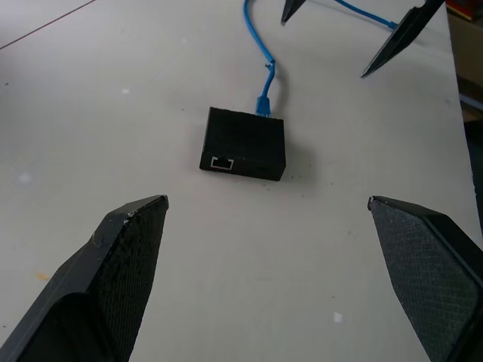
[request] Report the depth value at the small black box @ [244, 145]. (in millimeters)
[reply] 202 millimeters
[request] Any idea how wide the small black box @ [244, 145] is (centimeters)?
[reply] 5.5 centimeters
